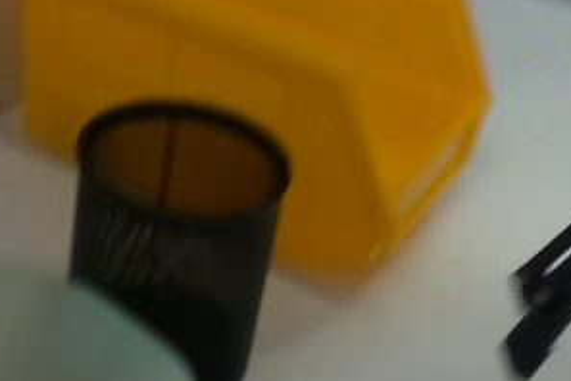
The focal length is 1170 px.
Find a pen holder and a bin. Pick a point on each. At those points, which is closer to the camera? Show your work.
Pen holder: at (175, 245), depth ≈ 41.7 cm
Bin: at (256, 50), depth ≈ 50.8 cm
Compare the depths: 41.7 < 50.8
Answer: pen holder
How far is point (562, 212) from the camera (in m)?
0.65
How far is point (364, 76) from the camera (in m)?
0.63
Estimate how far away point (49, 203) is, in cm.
57.4
